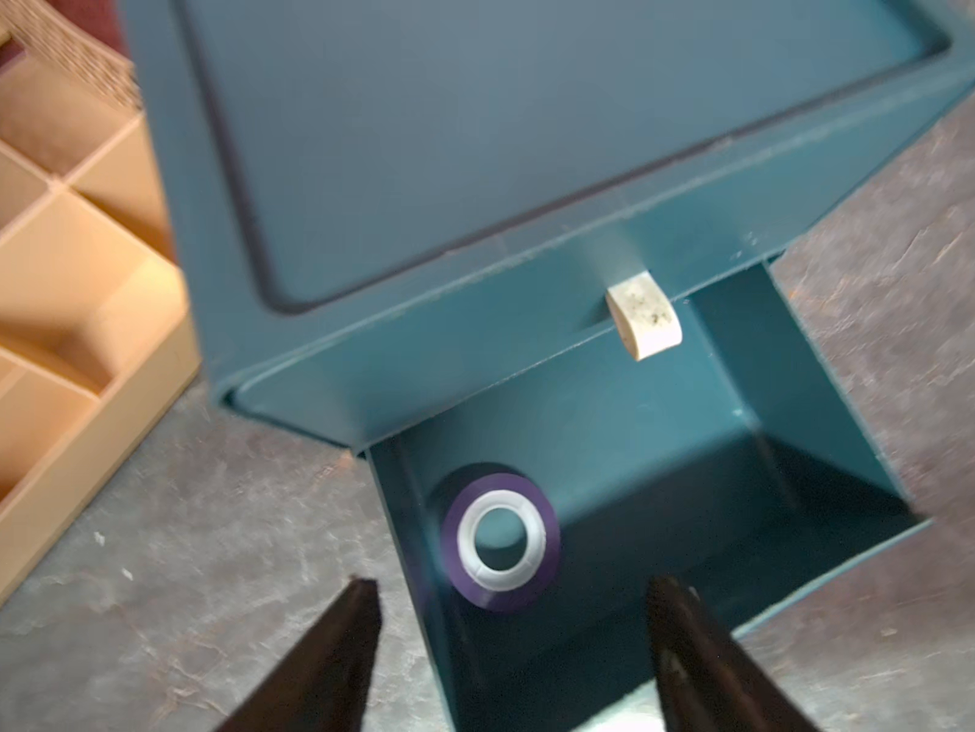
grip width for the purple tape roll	5.7 centimeters
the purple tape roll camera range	18.7 centimeters
